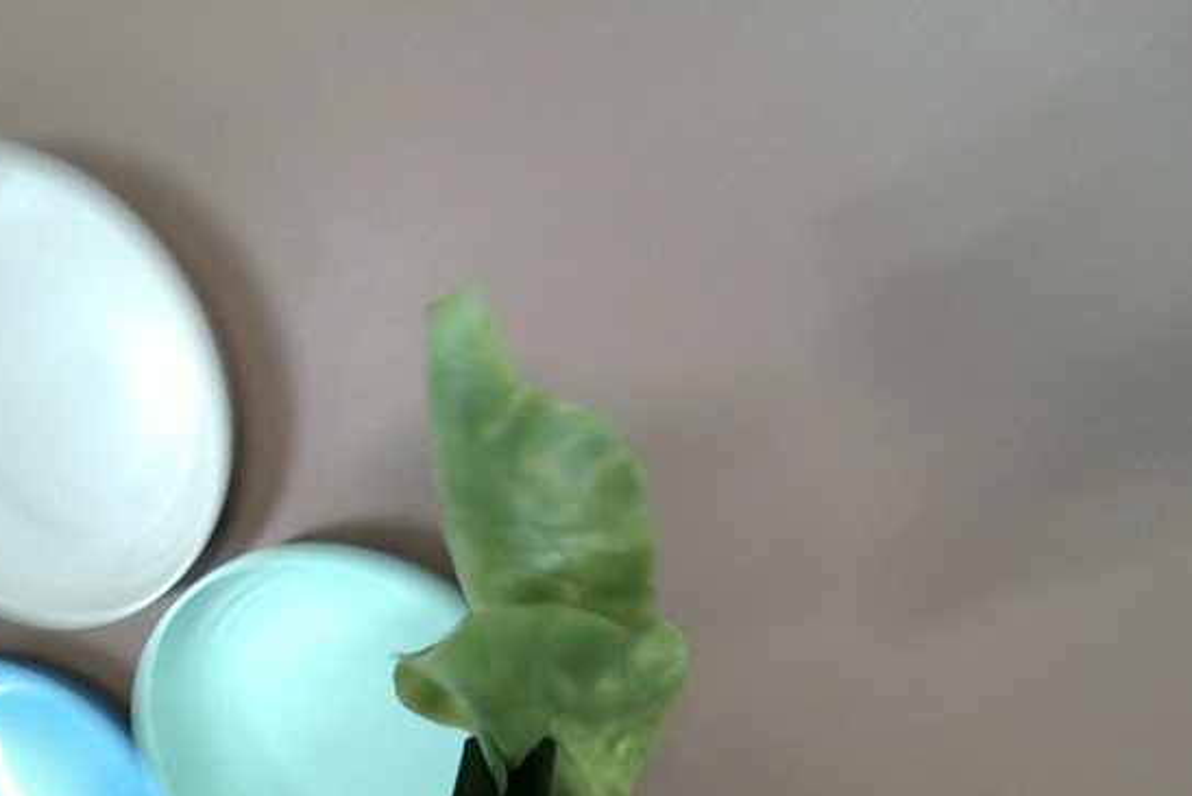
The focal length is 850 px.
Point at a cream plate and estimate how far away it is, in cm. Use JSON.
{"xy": [49, 402], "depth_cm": 35.6}
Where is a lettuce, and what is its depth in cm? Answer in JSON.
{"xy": [567, 655], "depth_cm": 14.7}
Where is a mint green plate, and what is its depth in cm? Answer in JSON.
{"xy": [277, 736], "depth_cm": 36.7}
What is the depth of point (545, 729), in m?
0.146
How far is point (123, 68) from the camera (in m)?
0.315
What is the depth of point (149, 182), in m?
0.324
